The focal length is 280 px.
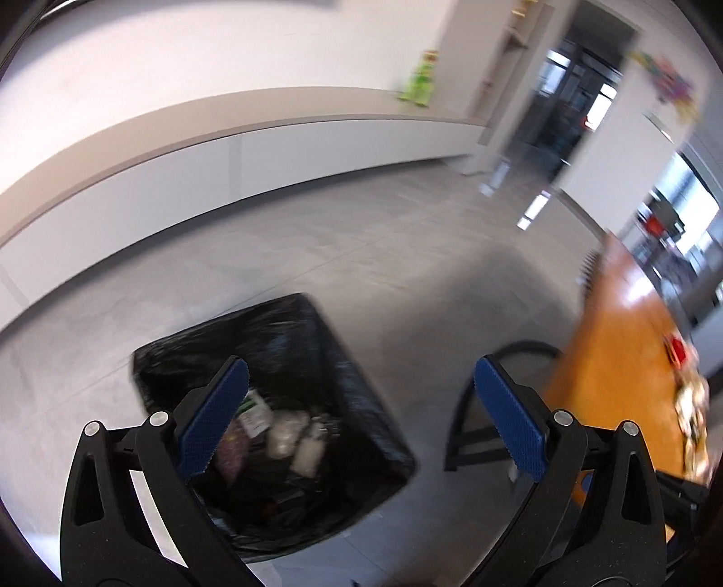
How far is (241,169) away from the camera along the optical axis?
21.69 inches

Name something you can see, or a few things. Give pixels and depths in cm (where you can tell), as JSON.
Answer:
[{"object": "green-and-white sachet", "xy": [255, 413], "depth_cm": 46.9}, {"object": "black bag", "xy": [289, 325], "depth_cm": 45.5}, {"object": "orange wooden table", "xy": [633, 343]}, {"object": "low white cabinet", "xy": [271, 154], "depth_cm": 57.7}]

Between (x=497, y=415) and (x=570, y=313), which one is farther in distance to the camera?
(x=570, y=313)

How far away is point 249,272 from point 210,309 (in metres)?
0.15

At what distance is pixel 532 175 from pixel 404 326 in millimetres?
2209

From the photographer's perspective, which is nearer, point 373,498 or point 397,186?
point 373,498

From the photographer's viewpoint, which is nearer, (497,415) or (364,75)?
(497,415)

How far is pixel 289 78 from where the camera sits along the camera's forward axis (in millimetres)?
669

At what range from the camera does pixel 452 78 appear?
0.90 meters

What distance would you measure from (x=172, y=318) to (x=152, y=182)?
328 mm

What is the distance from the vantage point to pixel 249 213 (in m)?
0.83

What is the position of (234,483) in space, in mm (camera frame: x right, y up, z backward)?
(-232, -356, -377)

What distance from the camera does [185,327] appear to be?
56.4cm

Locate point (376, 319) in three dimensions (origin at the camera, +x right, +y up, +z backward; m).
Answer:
(0.038, -0.079, -0.722)

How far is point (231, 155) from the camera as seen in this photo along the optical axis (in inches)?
19.87

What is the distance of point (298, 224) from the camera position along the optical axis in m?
0.85

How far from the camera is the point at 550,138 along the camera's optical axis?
306.4 centimetres

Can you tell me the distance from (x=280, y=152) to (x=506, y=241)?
3.372ft
